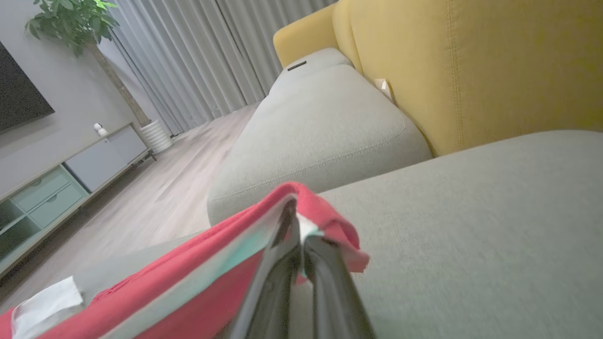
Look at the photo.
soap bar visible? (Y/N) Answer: N
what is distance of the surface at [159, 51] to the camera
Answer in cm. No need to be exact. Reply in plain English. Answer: Relative to the camera, the surface at [159, 51] sits at a depth of 358 cm.
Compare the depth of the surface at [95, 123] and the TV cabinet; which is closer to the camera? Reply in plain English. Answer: Checking the surface at [95, 123] against the TV cabinet, the one with less depth is the TV cabinet.
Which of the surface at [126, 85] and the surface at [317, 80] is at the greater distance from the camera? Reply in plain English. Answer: Of the two, the surface at [126, 85] and the surface at [317, 80], the farther is the surface at [126, 85].
